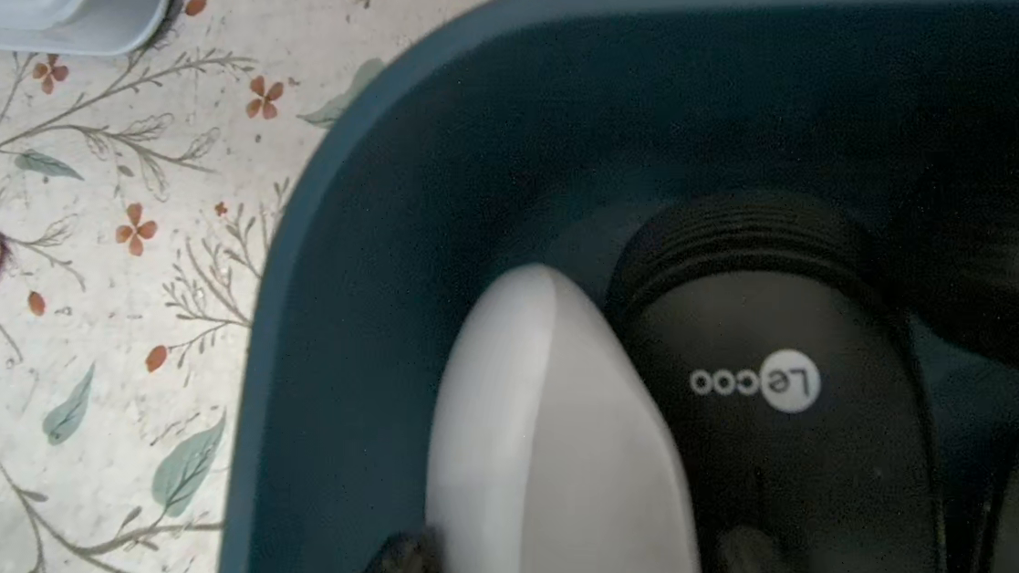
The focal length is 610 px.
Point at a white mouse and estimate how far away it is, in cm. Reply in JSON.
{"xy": [545, 409], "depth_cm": 8.7}
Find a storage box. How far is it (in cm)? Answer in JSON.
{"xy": [348, 276], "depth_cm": 9.8}
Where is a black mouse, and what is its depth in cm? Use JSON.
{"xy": [780, 454], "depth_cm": 10.1}
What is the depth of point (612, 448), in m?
0.084
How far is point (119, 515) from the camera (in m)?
0.173
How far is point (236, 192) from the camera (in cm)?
17.3
